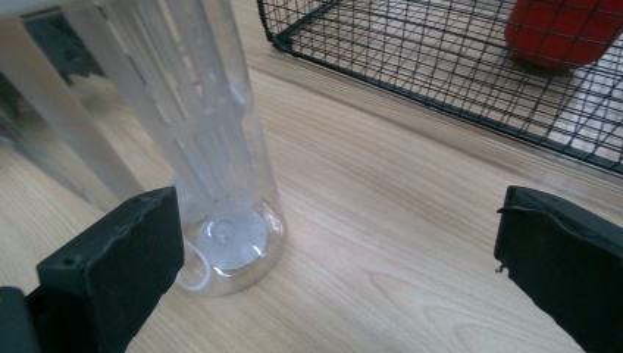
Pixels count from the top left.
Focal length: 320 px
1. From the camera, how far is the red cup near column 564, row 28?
21.7 cm
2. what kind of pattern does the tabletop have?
It has a light wood grain pattern.
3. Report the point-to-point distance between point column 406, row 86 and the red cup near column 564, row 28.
10.9 cm
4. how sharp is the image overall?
A bit soft and grainy
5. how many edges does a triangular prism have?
A triangular prism has nine edges.
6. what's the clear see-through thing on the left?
It looks like a clear plastic pitcher or similar container with a handle.
